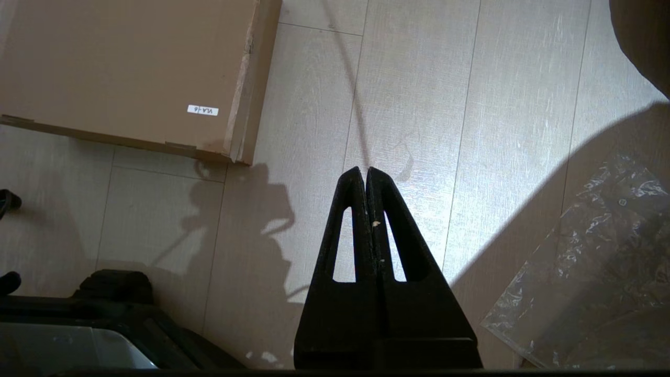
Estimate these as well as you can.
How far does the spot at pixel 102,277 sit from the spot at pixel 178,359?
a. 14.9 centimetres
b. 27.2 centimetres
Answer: b
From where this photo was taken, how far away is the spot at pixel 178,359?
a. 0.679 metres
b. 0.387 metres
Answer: b
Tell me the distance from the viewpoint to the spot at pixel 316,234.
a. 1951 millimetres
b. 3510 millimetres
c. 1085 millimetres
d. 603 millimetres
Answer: d
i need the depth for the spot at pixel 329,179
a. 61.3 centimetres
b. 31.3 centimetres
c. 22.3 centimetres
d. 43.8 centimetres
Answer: a
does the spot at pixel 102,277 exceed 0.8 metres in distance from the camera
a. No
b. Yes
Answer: a
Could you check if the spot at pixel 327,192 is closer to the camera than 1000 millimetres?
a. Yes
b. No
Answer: a
